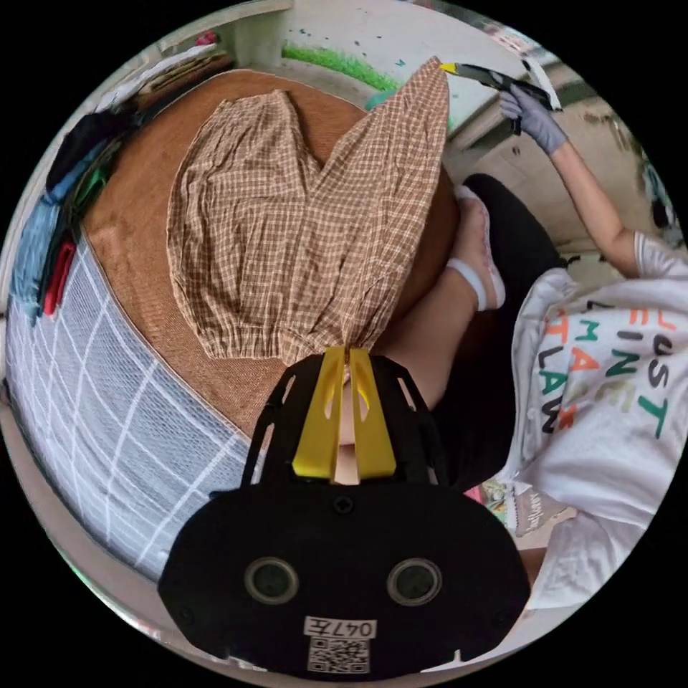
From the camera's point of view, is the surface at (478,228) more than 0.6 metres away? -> no
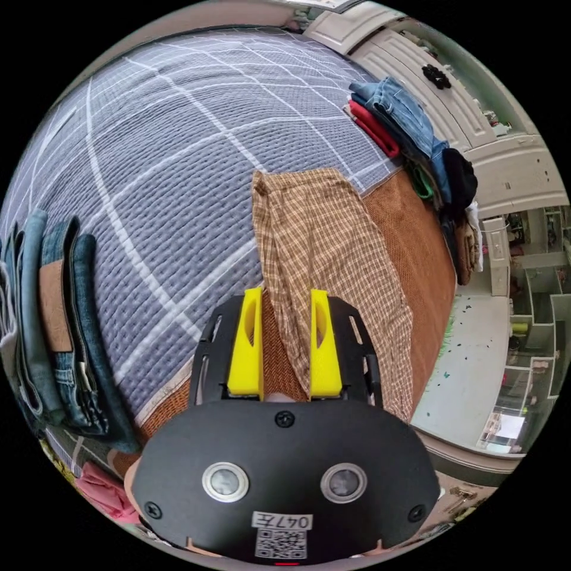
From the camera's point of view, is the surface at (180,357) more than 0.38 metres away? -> no
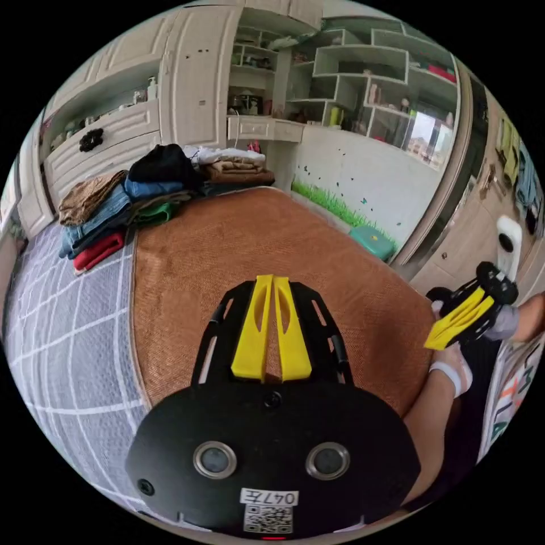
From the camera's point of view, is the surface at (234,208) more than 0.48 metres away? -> yes
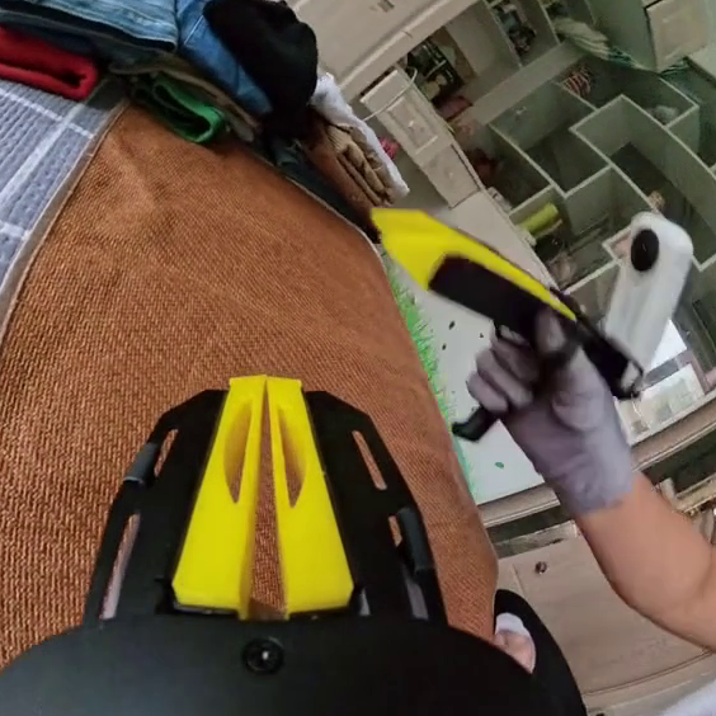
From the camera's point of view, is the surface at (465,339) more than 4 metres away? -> no
